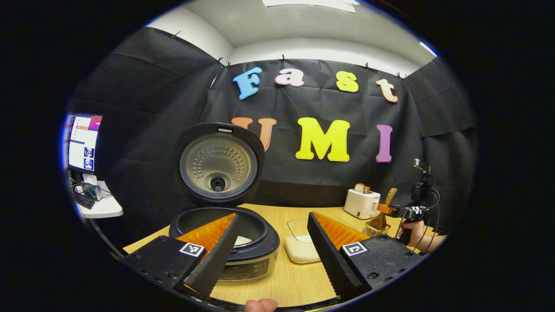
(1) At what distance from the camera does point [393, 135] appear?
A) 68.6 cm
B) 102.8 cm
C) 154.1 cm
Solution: A
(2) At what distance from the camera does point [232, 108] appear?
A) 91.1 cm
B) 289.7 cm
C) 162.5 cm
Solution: A
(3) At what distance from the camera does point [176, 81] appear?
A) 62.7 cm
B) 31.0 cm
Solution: A
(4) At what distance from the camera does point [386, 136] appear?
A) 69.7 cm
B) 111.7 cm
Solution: A
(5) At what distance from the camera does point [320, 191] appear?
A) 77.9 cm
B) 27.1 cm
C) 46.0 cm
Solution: A
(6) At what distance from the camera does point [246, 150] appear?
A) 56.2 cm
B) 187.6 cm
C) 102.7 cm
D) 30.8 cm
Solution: D
